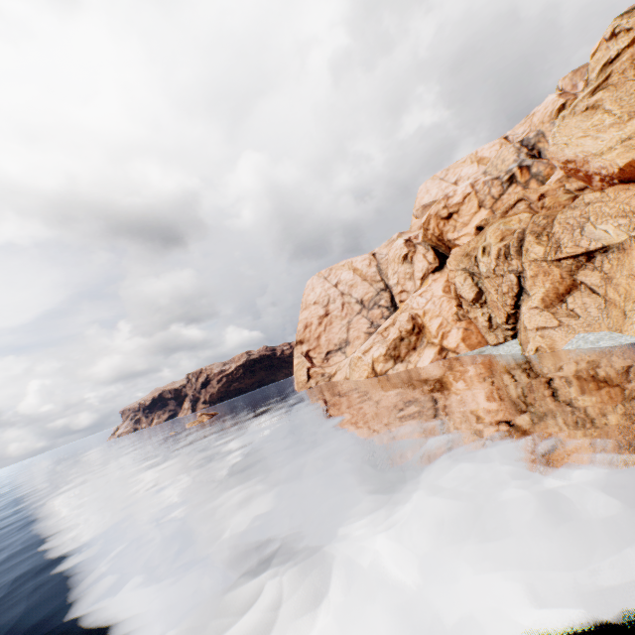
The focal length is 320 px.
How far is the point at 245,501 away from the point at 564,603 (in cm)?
1776

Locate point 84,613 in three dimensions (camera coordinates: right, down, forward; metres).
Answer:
(-10.81, 13.77, 14.76)

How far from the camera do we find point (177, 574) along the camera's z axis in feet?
49.7

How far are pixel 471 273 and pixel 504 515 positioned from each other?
33954 millimetres

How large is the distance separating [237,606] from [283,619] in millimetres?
2358

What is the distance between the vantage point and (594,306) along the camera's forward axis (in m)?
29.6

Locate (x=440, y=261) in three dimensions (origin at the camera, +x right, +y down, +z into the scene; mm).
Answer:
(22746, -10406, 58938)

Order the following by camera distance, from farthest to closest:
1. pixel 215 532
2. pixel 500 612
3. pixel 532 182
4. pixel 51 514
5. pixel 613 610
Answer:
1. pixel 532 182
2. pixel 51 514
3. pixel 215 532
4. pixel 500 612
5. pixel 613 610

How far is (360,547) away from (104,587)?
1423 cm

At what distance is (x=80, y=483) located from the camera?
5188 centimetres

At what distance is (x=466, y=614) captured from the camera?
8352 millimetres

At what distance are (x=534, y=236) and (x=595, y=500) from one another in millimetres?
32482

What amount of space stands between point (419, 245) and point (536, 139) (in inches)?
953

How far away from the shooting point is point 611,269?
96.9ft

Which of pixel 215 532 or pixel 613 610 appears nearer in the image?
pixel 613 610

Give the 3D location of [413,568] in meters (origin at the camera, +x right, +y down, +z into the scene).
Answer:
(3.17, 8.30, 10.52)

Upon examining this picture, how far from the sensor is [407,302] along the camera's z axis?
56.5 meters

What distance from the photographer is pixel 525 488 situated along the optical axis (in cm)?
1243

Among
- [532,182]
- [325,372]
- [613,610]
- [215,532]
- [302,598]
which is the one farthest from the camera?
[325,372]

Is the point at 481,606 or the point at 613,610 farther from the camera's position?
the point at 481,606

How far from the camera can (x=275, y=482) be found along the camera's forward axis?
73.0ft

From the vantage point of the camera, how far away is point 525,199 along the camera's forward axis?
143 ft

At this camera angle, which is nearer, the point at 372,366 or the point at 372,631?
the point at 372,631
